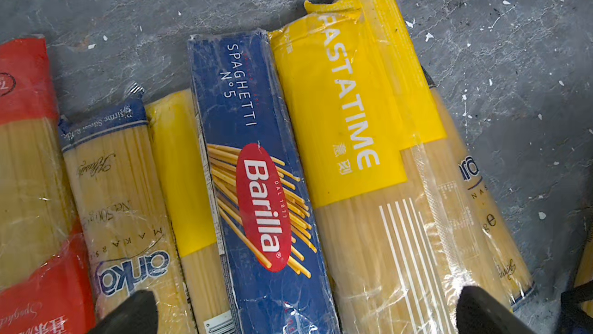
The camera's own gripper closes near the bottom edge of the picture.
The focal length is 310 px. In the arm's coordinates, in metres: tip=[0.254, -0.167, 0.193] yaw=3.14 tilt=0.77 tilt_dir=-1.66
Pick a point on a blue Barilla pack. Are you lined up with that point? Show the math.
Blue Barilla pack: at (267, 237)
Going straight down, the gripper lands at: (290, 270)
Gap right in the image: about -0.015 m
Gap up in the image: about 0.020 m
Image right, in the arm's axes = (cos(yaw), sin(yaw)) = (cos(3.14), sin(3.14)) = (-1.000, 0.002)
Image up, in the arm's axes = (-sin(yaw), cos(yaw)) = (-0.002, -1.000)
Move = gap right * image right + gap up * image up = -0.015 * (-1.000, 0.002) + 0.020 * (-0.002, -1.000) = (0.015, -0.020) m
Goal = tip + move = (0.254, -0.167) + (0.015, -0.020) = (0.269, -0.187) m
Length of the move = sqrt(0.015^2 + (-0.020)^2) = 0.025 m
Lined up (within 0.02 m)? 0.025 >= 0.02, so no
